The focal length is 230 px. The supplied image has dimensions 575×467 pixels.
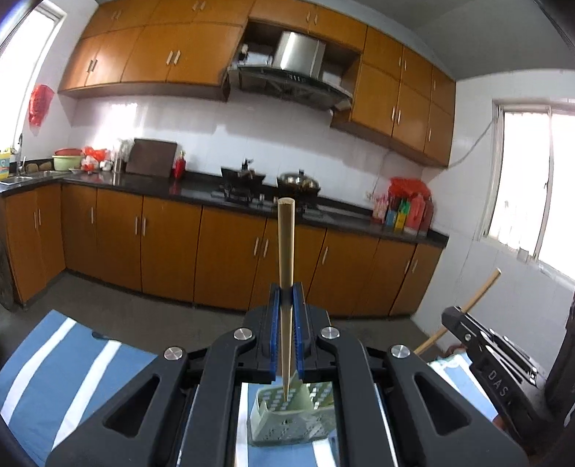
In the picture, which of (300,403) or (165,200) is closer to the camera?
(300,403)

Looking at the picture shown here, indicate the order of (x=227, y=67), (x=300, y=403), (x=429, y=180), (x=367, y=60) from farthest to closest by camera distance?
(x=429, y=180)
(x=367, y=60)
(x=227, y=67)
(x=300, y=403)

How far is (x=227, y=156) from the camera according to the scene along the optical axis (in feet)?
5.555

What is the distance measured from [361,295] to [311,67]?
5.749 feet

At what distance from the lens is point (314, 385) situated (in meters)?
0.260

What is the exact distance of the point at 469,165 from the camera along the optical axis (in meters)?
1.440

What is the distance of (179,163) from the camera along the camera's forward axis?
1.554m

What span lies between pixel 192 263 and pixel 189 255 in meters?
0.054

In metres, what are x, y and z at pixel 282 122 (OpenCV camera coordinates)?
(-0.037, -0.910, 1.698)

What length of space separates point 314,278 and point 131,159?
5.644 feet

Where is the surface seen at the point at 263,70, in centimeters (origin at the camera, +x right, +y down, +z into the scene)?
(-14.8, -102.8, 115.5)

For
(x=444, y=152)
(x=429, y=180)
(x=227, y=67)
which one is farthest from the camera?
(x=429, y=180)

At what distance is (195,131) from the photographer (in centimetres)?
158.3

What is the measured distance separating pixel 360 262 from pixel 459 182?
1222 mm

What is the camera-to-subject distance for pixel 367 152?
189.9 centimetres

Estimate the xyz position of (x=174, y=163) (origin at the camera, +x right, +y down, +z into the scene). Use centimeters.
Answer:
(-91.2, -56.7, 159.7)

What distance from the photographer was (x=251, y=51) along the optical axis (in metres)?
1.433

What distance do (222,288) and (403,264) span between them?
53.50 inches

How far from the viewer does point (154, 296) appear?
1.379m

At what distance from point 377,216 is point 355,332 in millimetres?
1059

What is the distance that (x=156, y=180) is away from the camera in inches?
55.59

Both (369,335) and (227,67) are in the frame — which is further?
(369,335)

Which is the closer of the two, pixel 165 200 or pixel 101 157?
pixel 165 200
